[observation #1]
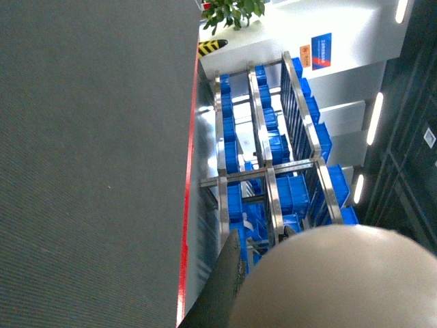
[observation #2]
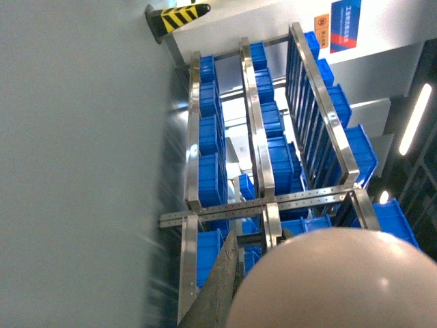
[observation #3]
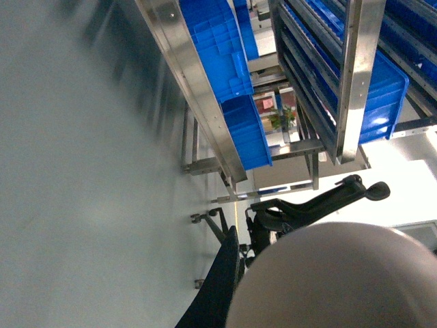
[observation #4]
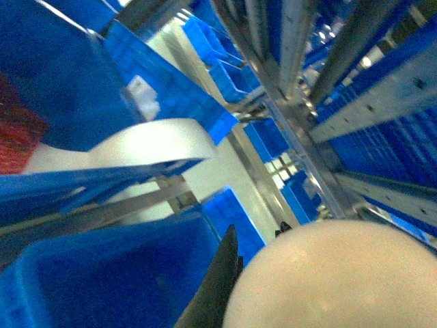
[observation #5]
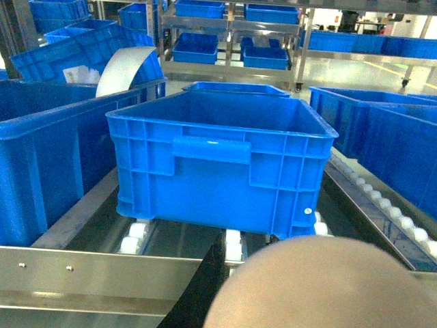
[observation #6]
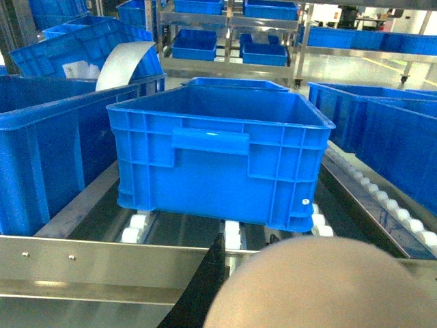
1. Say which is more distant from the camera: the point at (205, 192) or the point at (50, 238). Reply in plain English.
The more distant is the point at (205, 192).
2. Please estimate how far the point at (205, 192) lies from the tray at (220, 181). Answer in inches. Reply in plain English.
The distance is about 1.1 inches.
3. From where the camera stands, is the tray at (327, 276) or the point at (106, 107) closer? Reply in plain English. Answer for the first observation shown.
It's the tray at (327, 276).
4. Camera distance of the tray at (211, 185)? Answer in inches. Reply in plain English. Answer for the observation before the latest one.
I'd say 15.4 inches.
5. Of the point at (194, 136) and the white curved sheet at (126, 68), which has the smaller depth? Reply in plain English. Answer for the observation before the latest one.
Looks like the point at (194, 136).
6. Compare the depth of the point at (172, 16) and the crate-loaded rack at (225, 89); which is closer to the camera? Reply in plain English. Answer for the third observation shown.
It's the point at (172, 16).
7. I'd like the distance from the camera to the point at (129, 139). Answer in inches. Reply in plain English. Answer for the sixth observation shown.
It's 15.1 inches away.
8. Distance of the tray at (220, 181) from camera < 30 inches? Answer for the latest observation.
yes
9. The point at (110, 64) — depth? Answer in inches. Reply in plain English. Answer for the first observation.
The depth is 14.7 inches.
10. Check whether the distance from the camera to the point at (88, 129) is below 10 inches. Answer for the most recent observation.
no
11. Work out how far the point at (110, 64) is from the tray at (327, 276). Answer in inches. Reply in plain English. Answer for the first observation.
That's roughly 15.6 inches.
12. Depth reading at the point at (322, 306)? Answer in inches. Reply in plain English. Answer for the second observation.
2.5 inches, roughly.
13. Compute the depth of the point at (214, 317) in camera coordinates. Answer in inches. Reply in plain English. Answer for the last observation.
Roughly 2.9 inches from the viewpoint.
